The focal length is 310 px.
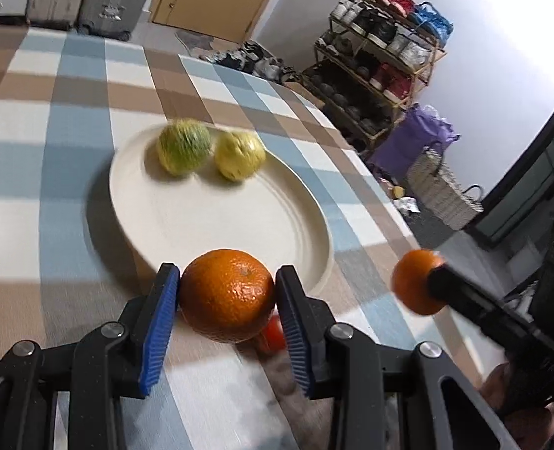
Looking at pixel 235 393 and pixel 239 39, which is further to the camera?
pixel 239 39

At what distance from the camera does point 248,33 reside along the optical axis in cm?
220.2

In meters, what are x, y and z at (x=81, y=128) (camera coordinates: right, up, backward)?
(-0.175, 0.086, -0.225)

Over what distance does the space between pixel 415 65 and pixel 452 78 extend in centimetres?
28.0

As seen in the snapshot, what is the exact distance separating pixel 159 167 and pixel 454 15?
1860 millimetres

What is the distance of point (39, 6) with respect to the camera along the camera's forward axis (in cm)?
82.3

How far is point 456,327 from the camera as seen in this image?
0.375 m

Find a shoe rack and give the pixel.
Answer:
(379, 50)

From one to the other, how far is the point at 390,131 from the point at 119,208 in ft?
5.301

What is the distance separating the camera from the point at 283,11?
2021mm

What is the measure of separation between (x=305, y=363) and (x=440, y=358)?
1.53 inches

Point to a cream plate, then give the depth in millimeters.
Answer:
(215, 225), 244 millimeters

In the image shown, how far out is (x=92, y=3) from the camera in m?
0.989

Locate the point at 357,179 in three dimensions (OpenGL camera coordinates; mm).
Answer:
(132, 70, -478)

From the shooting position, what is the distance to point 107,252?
177mm

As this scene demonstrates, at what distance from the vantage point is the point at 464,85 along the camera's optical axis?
51.02 inches

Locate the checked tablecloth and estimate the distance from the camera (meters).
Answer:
(37,130), 0.192 meters

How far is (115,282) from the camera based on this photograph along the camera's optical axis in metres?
0.169

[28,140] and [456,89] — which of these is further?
[456,89]

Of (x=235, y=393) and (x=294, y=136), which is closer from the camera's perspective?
(x=235, y=393)
